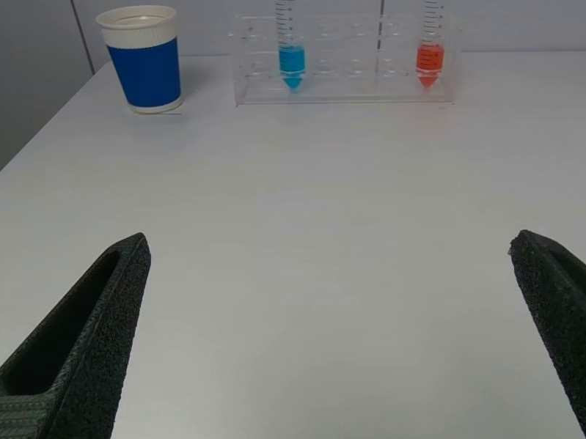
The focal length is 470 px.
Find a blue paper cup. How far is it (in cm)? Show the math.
Position in the image: (138, 26)
Edges: (113, 61), (177, 57)
Size in pixels = sqrt((177 - 113)**2 + (61 - 57)**2) = 64 px
Real size ~ 6.5 cm
Distance = focal length * real size / size in pixels = 470 * 6.5 / 64 = 47.7 cm
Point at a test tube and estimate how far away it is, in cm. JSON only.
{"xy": [292, 56], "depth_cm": 50.1}
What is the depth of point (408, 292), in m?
0.299
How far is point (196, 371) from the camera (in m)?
0.259
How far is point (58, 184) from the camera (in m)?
0.410
